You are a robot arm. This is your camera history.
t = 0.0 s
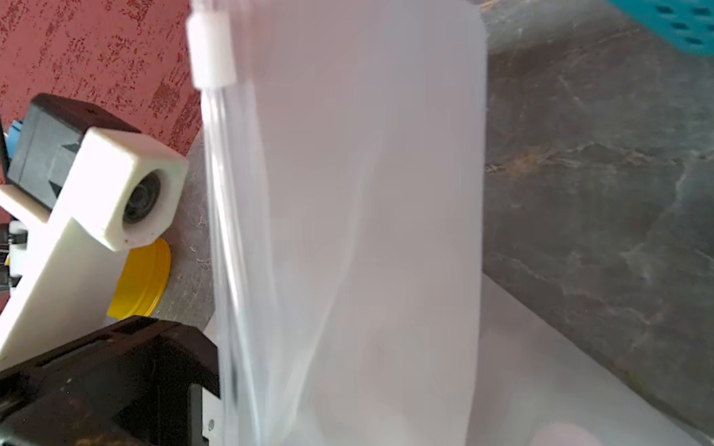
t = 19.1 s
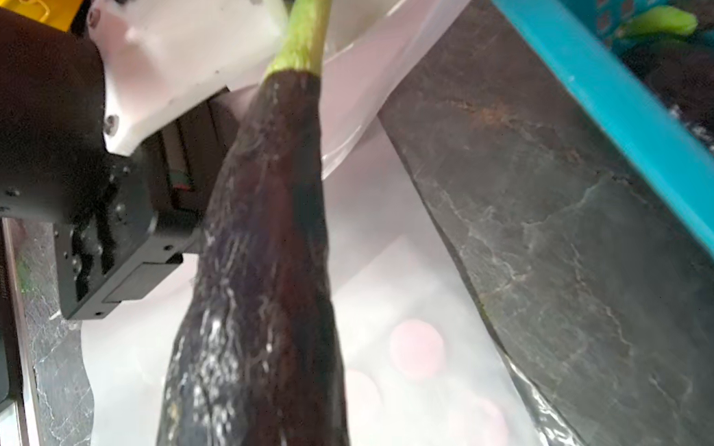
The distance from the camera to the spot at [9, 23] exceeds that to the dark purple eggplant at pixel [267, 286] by 27 millimetres.
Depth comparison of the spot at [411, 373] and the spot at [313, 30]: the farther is the spot at [411, 373].
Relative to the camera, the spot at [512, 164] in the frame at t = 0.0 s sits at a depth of 253 millimetres.
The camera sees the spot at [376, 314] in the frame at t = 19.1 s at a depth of 253 millimetres.
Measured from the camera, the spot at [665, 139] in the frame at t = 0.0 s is 215 millimetres away.
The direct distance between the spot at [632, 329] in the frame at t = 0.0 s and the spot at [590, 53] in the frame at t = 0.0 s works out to 125 millimetres.
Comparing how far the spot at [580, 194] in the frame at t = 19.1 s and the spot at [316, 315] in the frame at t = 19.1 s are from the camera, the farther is the spot at [580, 194] in the frame at t = 19.1 s.
